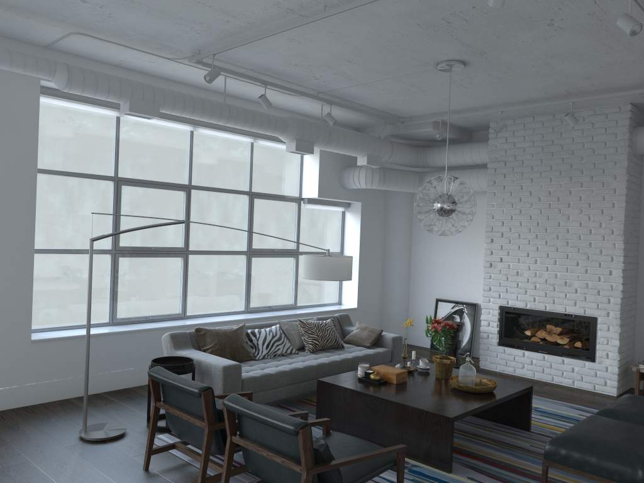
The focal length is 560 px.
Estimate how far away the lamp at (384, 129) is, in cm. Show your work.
Edges: (387, 123), (381, 138)
Real span ≈ 19.7 cm
Span in the image = √((387 − 381)² + (138 − 123)²) = 16 px
Depth = focal length × real span / span in the image = 560 × 19.7 / 16 = 689.5 cm
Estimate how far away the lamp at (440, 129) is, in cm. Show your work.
Edges: (437, 121), (440, 140)
Real span ≈ 23.8 cm
Span in the image = √((440 − 437)² + (140 − 121)²) = 19 px
Depth = focal length × real span / span in the image = 560 × 23.8 / 19 = 701.5 cm
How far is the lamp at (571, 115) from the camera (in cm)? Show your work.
Edges: (570, 102), (576, 124)
Real span ≈ 23.6 cm
Span in the image = √((576 − 570)² + (124 − 102)²) = 23 px
Depth = focal length × real span / span in the image = 560 × 23.6 / 23 = 574.6 cm
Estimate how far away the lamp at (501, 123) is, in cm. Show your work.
Edges: (502, 112), (495, 131)
Real span ≈ 23.8 cm
Span in the image = √((502 − 495)² + (131 − 112)²) = 20 px
Depth = focal length × real span / span in the image = 560 × 23.8 / 20 = 666.4 cm
